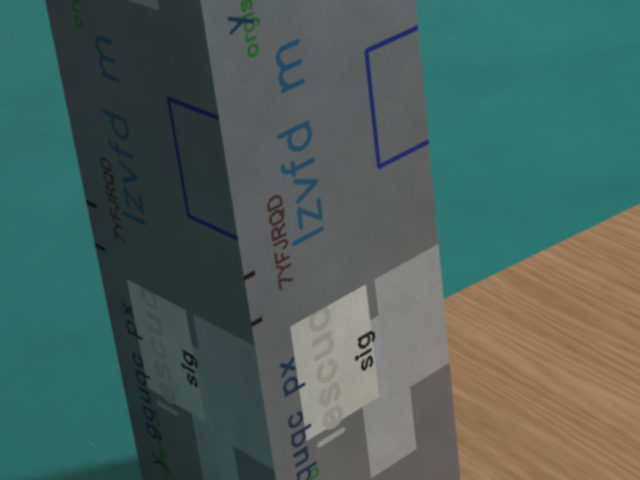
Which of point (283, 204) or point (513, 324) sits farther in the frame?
point (513, 324)

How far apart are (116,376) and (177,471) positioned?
4.40 inches

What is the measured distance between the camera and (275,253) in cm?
45.1

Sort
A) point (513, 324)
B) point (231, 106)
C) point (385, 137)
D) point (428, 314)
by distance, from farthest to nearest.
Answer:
1. point (513, 324)
2. point (428, 314)
3. point (385, 137)
4. point (231, 106)

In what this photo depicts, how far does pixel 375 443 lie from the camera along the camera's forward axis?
50.1 centimetres

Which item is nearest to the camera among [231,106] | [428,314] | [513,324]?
[231,106]

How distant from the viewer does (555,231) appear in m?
0.685

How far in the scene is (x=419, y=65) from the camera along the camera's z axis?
46.7 centimetres

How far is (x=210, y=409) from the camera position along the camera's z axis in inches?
19.28

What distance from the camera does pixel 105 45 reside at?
0.452 m

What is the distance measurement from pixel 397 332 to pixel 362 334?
1.4 centimetres

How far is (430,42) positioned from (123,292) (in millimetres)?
407

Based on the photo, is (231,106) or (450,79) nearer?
(231,106)

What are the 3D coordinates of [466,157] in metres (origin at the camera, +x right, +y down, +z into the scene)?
(0.065, -0.036, 0.753)

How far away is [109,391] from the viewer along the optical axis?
0.619m

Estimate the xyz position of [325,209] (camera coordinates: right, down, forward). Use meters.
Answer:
(0.001, -0.008, 0.459)

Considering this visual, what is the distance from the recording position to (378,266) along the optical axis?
0.479 meters

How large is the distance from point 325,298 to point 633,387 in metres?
0.159

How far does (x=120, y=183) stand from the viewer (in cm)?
47.6

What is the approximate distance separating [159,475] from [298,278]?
0.107 meters

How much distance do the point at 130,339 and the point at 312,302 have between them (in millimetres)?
72

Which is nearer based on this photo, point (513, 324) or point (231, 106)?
point (231, 106)

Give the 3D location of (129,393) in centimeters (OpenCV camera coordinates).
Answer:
(-5.9, 4.7, 52.6)
